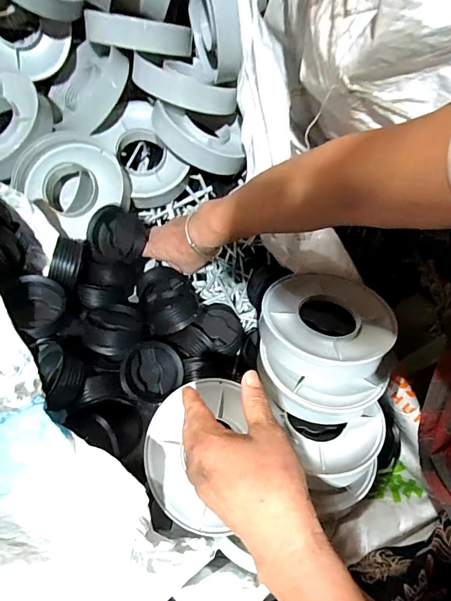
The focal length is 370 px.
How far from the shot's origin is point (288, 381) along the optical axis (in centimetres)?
41.8

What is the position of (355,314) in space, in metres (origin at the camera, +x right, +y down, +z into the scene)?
(0.158, 0.021, 0.447)

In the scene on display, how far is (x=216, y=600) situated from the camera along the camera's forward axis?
38.8 centimetres

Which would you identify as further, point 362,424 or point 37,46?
point 37,46

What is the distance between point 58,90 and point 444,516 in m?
0.829

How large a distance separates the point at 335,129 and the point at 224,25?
0.639 feet

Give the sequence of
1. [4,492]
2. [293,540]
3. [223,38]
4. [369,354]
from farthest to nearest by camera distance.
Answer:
1. [223,38]
2. [369,354]
3. [4,492]
4. [293,540]

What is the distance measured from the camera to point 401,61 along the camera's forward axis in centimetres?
41.2

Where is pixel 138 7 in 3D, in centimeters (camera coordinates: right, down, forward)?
(-12.0, -40.5, 59.6)

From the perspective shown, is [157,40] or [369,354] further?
[157,40]

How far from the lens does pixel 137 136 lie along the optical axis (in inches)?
25.10

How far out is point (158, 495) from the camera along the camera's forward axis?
15.03 inches

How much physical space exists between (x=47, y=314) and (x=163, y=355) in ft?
0.494

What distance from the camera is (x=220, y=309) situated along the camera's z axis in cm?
53.4

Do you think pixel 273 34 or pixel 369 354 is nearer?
pixel 369 354

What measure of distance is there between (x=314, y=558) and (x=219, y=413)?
203 millimetres

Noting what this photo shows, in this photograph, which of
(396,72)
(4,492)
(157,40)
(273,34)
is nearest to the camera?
(4,492)

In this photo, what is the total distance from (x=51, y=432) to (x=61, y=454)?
0.023 metres

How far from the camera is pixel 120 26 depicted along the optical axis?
59.3 cm

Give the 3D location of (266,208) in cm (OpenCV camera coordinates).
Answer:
(4.1, -8.4, 36.9)

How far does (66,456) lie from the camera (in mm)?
330

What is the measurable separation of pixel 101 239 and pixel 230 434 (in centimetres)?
37.7

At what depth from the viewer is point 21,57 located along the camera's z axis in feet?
2.121
